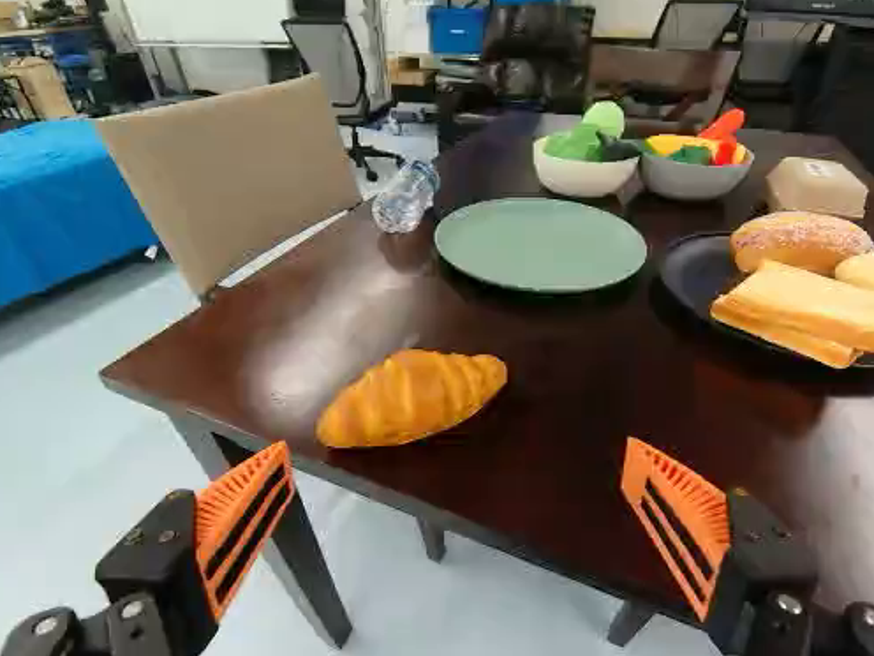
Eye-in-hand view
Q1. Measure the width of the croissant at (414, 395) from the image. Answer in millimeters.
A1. 61

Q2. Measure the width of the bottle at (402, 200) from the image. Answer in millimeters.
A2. 55

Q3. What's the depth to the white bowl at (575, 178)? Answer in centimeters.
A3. 63.6

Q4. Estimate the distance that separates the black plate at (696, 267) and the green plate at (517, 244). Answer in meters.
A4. 0.209

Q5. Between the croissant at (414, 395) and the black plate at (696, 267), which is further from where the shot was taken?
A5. black plate

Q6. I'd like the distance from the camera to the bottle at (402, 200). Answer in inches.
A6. 21.3

